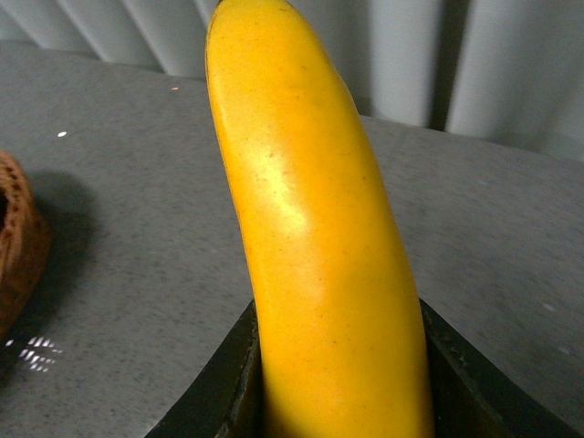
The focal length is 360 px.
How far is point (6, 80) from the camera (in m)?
0.580
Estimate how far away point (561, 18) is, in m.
0.244
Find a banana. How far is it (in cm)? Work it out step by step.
Location: (315, 237)
Endpoints: (241, 233), (390, 208)
Apparent size = √((390 - 241)² + (233 - 208)²) = 151 px
True size ≈ 3.2 cm
Distance from the camera = focal length × true size / apparent size = 360 × 3.2 / 151 = 7.6 cm
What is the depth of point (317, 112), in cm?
7.6
